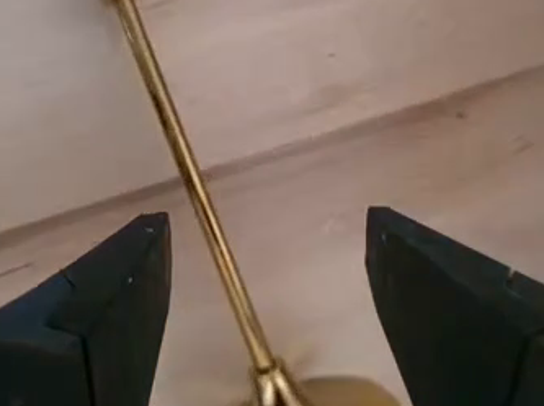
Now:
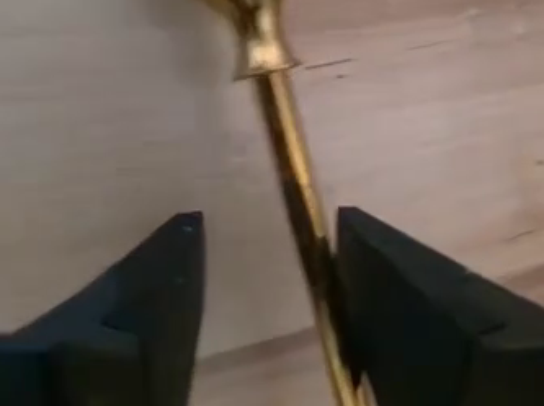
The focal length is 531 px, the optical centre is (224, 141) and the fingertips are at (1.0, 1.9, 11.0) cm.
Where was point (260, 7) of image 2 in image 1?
out of view
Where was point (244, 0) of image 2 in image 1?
out of view
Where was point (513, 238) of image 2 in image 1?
[322, 108]
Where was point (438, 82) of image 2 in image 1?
[243, 7]
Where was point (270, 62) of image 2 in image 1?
out of view
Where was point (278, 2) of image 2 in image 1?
out of view
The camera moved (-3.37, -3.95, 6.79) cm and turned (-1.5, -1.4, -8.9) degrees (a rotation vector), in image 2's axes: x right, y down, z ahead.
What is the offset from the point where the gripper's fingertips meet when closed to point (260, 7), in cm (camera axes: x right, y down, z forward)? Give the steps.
Same point in image 1: out of view, so can't triangulate
Estimated depth: about 9.3 cm
Right of the camera = (x - centre x) * depth / focal length = (260 - 224) * 9.3 / 531 = 0.6 cm
Down from the camera = (y - centre y) * depth / focal length = (7 - 141) * 9.3 / 531 = -2.3 cm
Offset = (right, down, depth) - fingertips = (0.6, -2.3, 9.3) - (1.0, 1.9, 11.0) = (-0.4, -4.2, -1.7) cm
Is that point where the fingertips would close? no
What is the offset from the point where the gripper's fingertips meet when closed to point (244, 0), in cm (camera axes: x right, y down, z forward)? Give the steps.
Same point in image 1: out of view, so can't triangulate
Estimated depth: about 9.3 cm
Right of the camera = (x - centre x) * depth / focal length = (244 - 224) * 9.3 / 531 = 0.4 cm
Down from the camera = (y - centre y) * depth / focal length = (0 - 141) * 9.3 / 531 = -2.5 cm
Offset = (right, down, depth) - fingertips = (0.4, -2.5, 9.3) - (1.0, 1.9, 11.0) = (-0.6, -4.4, -1.7) cm
Is that point where the fingertips would close? no
